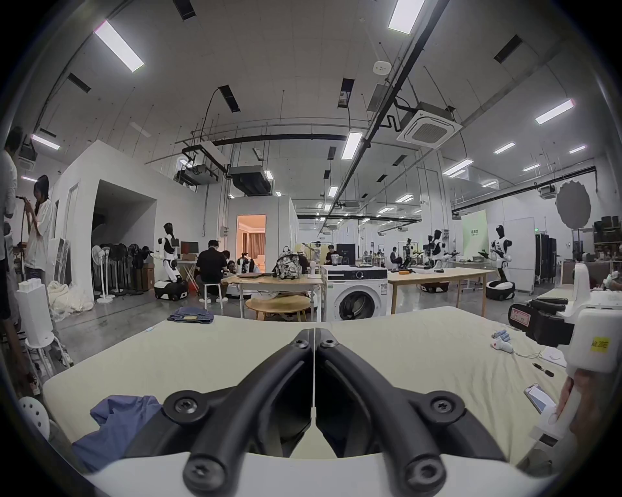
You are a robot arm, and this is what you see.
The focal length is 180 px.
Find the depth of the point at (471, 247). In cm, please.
395.8cm
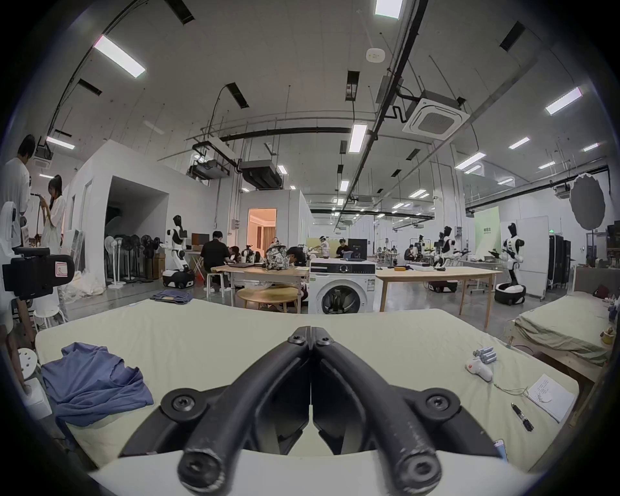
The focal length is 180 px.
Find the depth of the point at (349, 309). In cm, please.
162.1cm
